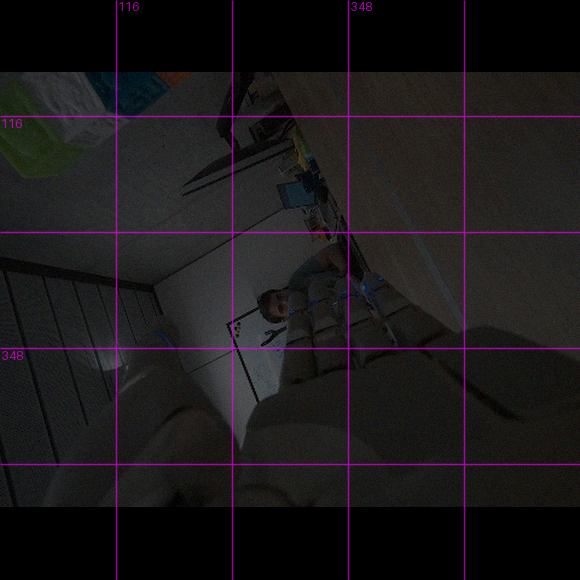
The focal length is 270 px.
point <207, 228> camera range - 2.07 m
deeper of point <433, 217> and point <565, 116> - Point <433, 217>
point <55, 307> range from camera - 1.51 m
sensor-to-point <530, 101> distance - 0.13 m
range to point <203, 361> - 2.41 m
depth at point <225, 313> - 2.46 m
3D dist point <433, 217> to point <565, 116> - 0.13 m
